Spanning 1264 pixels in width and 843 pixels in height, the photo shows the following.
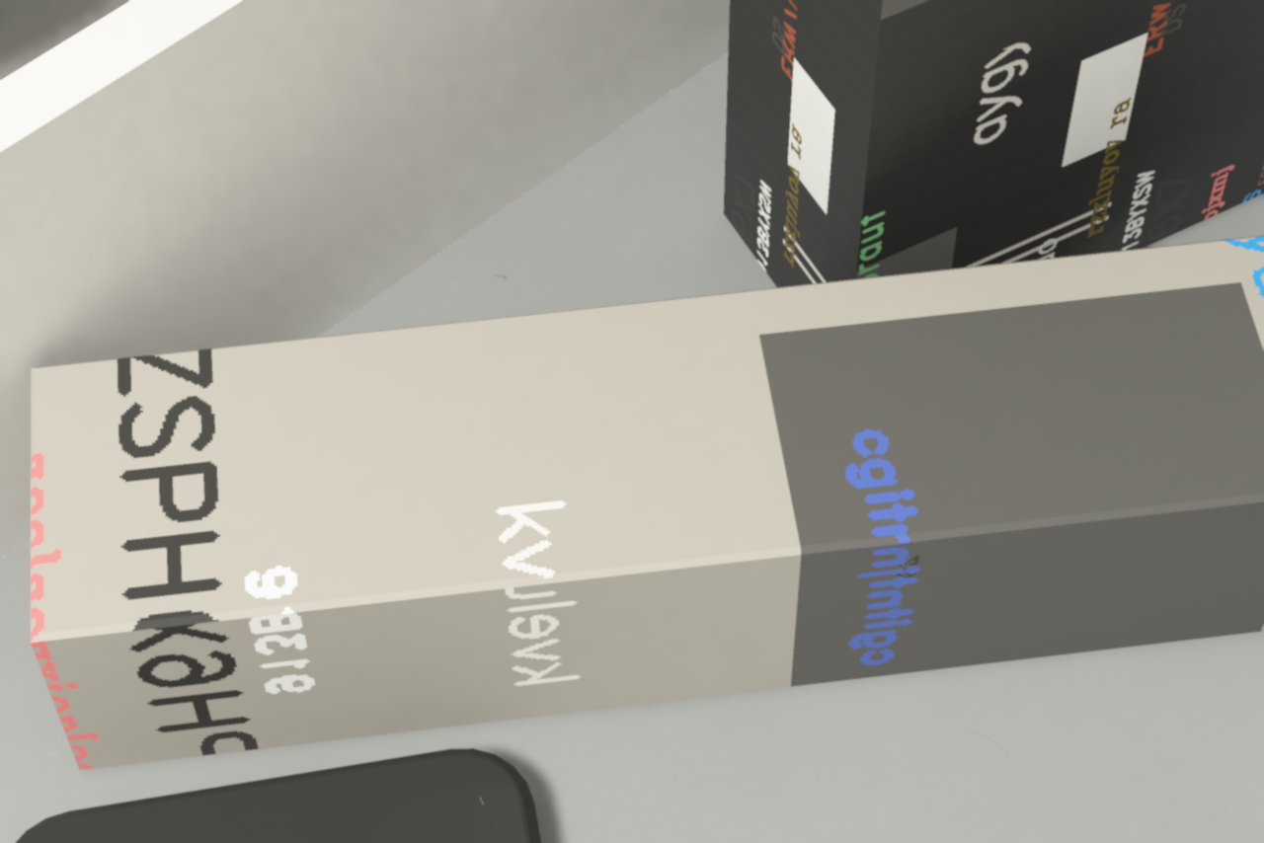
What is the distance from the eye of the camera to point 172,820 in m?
0.351

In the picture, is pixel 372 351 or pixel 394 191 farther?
pixel 394 191

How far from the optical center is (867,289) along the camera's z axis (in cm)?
36.6

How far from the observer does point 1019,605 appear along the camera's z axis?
360mm

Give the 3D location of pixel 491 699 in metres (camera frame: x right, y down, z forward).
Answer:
(-0.019, 0.038, 0.362)

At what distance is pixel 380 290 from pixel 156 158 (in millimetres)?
65

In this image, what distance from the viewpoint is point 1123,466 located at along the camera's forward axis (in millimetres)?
348

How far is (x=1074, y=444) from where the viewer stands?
0.350m

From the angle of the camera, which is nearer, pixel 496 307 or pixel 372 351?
pixel 372 351

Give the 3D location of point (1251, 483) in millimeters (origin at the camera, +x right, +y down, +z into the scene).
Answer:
(81, 8, 347)

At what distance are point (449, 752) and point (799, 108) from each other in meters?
0.102

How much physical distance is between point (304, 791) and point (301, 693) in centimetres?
1.3

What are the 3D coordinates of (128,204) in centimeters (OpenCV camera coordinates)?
(-6.7, -2.9, 35.5)

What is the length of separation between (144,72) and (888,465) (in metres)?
0.109

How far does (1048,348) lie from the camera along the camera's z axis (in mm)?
359

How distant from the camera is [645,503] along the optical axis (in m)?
0.346

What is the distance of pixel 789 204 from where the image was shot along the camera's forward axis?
0.392 metres

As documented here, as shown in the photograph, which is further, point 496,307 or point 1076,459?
point 496,307

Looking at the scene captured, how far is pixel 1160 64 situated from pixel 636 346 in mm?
86

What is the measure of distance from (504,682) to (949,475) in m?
0.066

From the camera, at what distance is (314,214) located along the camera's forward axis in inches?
15.20
